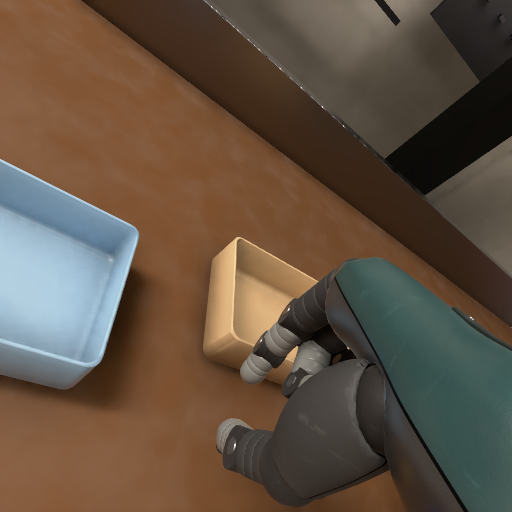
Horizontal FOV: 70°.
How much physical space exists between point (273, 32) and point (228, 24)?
353.2cm

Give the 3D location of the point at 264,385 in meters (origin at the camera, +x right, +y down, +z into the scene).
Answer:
(0.009, 0.136, 0.381)

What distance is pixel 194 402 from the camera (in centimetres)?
31.7

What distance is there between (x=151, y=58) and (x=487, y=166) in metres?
5.275

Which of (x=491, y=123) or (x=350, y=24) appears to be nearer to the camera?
(x=491, y=123)

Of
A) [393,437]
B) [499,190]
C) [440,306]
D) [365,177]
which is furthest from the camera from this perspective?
[499,190]

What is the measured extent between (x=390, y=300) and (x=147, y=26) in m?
0.643

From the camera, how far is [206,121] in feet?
1.998

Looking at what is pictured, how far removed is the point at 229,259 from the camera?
15.29 inches

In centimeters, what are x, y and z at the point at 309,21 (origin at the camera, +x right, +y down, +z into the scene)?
(51.8, -227.0, 351.8)

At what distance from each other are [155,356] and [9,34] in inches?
15.80

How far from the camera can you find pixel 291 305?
17.7 centimetres

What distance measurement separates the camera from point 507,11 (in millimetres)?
2931

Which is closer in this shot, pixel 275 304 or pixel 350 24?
pixel 275 304

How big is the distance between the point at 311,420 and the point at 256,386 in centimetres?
29.1

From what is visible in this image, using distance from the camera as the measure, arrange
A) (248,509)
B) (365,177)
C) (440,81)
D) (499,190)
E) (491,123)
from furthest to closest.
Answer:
(499,190) → (440,81) → (491,123) → (365,177) → (248,509)

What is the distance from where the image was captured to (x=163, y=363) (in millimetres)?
318

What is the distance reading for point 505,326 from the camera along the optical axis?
1.209m

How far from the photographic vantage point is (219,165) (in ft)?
1.837

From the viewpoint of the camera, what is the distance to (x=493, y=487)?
5.9 centimetres

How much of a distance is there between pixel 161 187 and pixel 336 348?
1.106 feet

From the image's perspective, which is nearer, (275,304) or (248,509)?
(248,509)

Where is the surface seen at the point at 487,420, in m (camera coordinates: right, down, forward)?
(0.042, 0.030, 0.065)
